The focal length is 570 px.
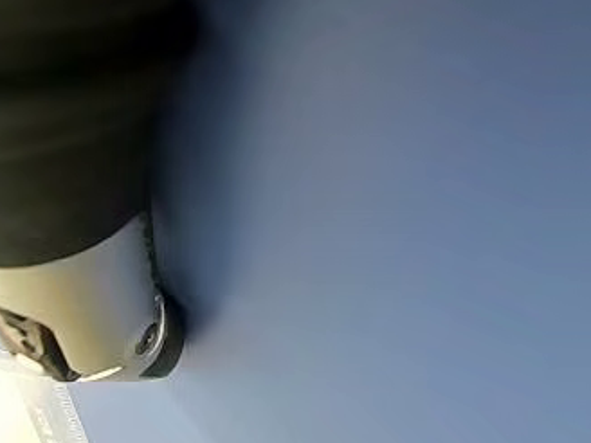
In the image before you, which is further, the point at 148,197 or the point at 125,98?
the point at 148,197

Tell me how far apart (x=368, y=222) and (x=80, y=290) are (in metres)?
0.044

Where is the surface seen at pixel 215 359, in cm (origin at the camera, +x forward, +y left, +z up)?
(11.6, 1.6, -2.7)

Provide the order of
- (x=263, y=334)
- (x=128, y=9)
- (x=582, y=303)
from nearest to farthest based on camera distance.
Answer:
(x=128, y=9), (x=582, y=303), (x=263, y=334)

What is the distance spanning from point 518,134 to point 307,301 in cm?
4.5

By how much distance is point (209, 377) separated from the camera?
12.1 centimetres

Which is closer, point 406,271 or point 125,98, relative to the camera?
point 125,98

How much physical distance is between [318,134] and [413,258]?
0.026 metres

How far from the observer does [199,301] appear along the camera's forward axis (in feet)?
0.341

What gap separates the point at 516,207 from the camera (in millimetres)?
78

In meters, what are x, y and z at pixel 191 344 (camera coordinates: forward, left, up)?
(0.114, 0.021, -0.024)

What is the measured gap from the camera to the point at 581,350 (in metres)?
0.084

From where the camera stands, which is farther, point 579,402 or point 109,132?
point 579,402

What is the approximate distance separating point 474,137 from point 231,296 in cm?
4.9

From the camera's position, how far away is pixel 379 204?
83mm

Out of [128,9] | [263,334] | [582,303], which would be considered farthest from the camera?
[263,334]

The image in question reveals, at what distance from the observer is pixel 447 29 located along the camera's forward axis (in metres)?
0.065

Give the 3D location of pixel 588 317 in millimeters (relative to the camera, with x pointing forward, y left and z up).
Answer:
(82, -40, -13)

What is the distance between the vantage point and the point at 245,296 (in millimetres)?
100

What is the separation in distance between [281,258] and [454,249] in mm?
27

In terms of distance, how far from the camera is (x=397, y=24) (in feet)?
0.217

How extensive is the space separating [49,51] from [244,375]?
0.255 ft

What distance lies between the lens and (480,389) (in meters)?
0.097
